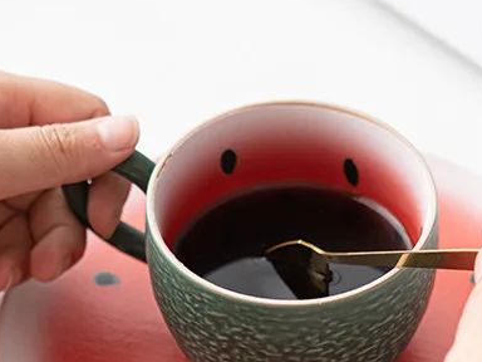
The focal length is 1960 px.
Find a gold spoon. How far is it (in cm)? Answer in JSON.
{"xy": [318, 264], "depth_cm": 60.2}
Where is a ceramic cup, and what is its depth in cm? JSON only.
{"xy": [273, 326], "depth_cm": 55.5}
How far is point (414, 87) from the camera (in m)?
0.715
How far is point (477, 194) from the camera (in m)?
0.663
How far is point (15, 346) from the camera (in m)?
0.625
